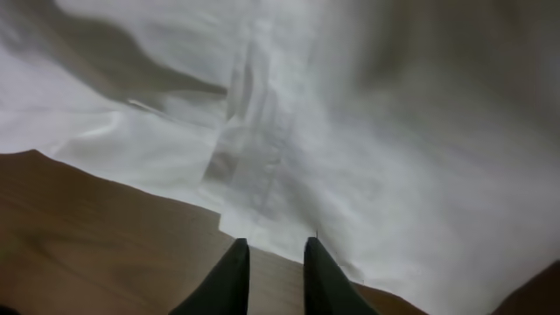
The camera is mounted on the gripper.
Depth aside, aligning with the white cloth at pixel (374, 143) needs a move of 2 inches right and 0 inches up.
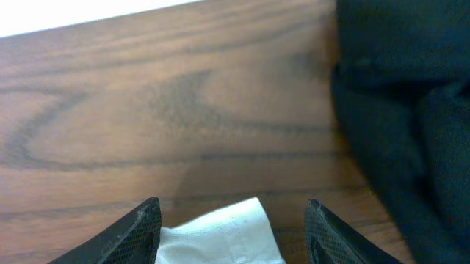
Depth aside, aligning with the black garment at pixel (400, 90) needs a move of 3 inches right and 2 inches up.
